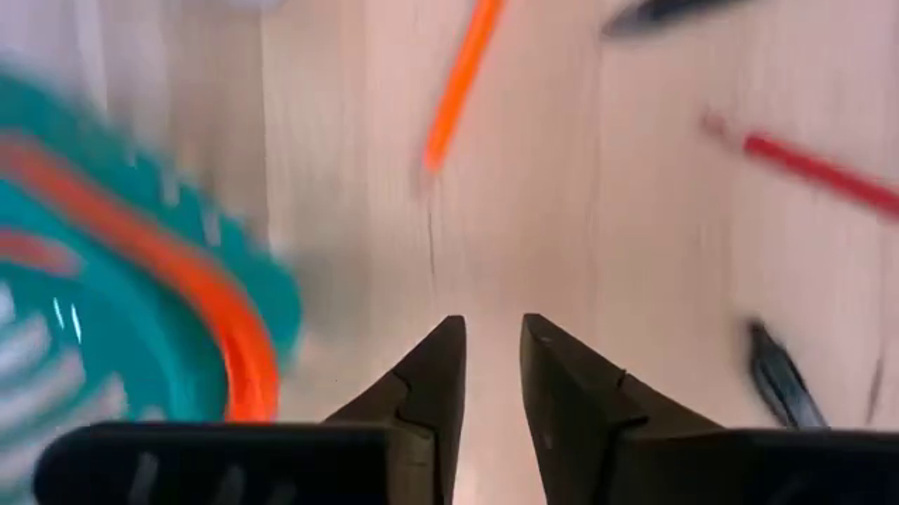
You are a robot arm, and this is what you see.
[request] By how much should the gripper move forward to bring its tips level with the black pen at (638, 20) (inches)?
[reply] 3 inches
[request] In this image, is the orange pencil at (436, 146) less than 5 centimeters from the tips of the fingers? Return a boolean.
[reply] false
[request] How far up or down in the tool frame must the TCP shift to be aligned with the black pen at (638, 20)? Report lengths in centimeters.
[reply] up by 8 centimeters
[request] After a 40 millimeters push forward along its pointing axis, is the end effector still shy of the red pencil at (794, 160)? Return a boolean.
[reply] true
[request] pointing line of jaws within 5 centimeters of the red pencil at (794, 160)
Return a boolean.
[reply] false
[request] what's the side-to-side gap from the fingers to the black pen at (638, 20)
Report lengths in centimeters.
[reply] right by 6 centimeters
